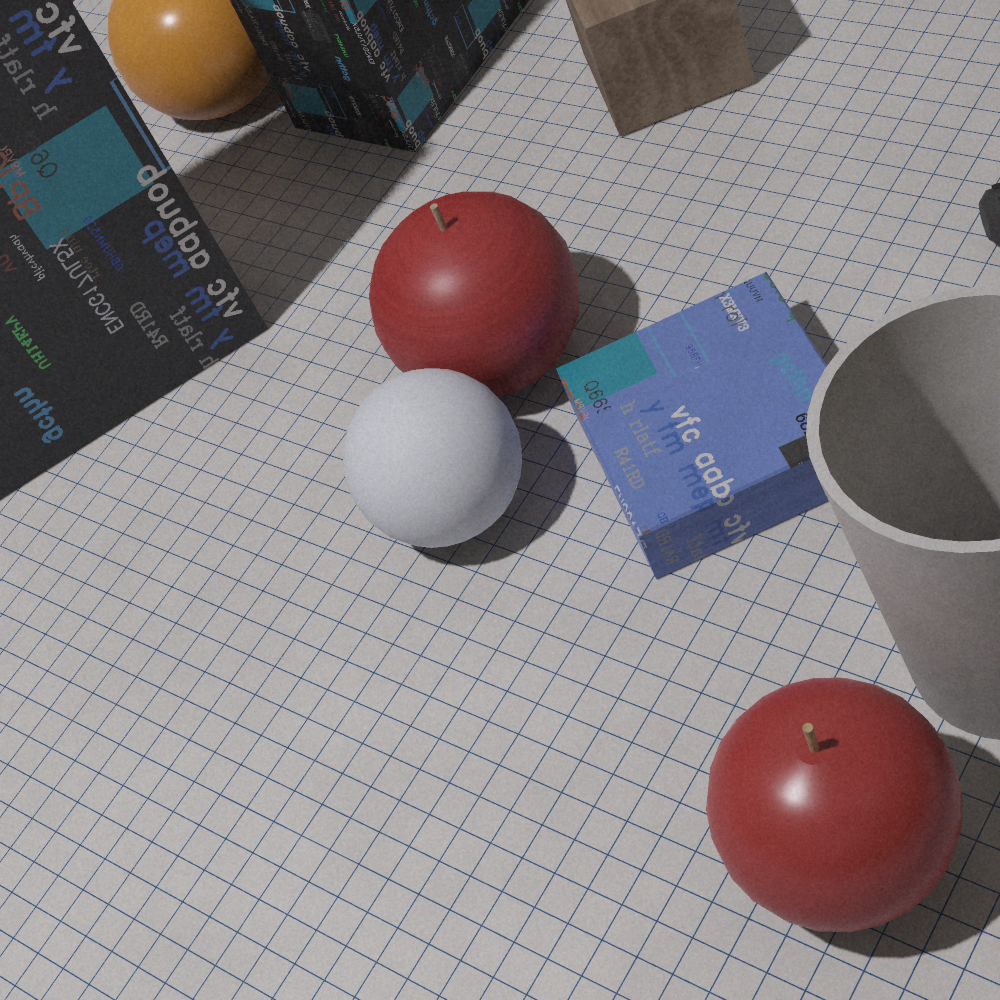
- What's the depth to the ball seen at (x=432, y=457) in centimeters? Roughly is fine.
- around 53cm
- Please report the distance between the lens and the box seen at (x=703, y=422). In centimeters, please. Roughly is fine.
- around 54cm
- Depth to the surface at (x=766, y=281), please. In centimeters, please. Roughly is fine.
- around 57cm
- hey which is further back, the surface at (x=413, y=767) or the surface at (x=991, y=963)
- the surface at (x=413, y=767)
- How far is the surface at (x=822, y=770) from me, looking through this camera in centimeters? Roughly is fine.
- around 42cm
